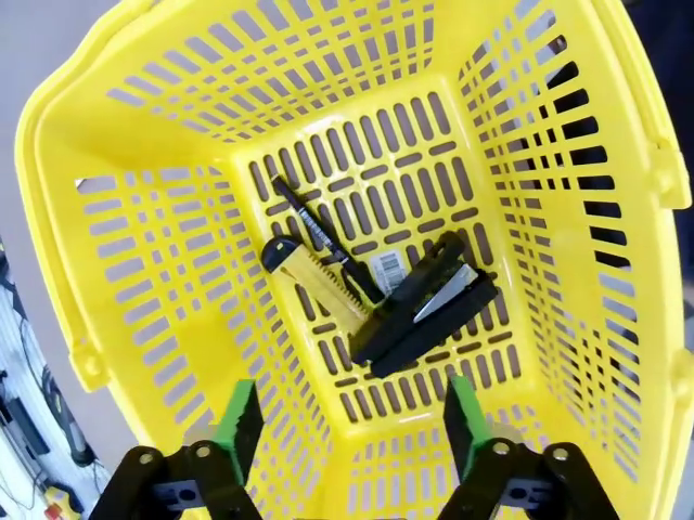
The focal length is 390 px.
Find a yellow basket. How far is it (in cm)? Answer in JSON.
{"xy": [504, 124], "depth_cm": 21.2}
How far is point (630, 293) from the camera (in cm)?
14.0
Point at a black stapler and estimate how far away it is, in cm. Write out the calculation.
Pixel: (441, 295)
Opposite edges: (372, 373), (469, 265)
Span in pixels = √((469 − 372)² + (373 − 265)²) = 145 px
Actual span ≈ 11.0 cm
Depth = focal length × actual span / span in pixels = 390 × 11.0 / 145 = 29.6 cm
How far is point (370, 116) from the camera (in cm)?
28.7
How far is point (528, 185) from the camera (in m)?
0.218
